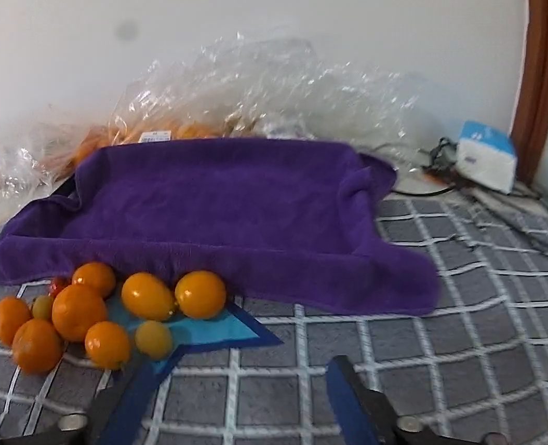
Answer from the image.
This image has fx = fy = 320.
[INFO] camera depth of the purple towel at x=212, y=214 (inches): 11.9
[INFO] depth to the blue-white box at x=485, y=155 (inches): 14.3
[INFO] depth reading for pixel x=308, y=16 (inches): 16.2
[INFO] closer to camera (pixel x=118, y=270 vs pixel x=337, y=223): pixel x=118, y=270
[INFO] pixel x=82, y=217 camera distance (inches): 12.2
[INFO] depth to pixel x=211, y=129 (inches): 17.2
[INFO] measured depth of pixel x=300, y=86 (inches): 16.7
[INFO] camera range to pixel x=388, y=94 (inches): 15.8
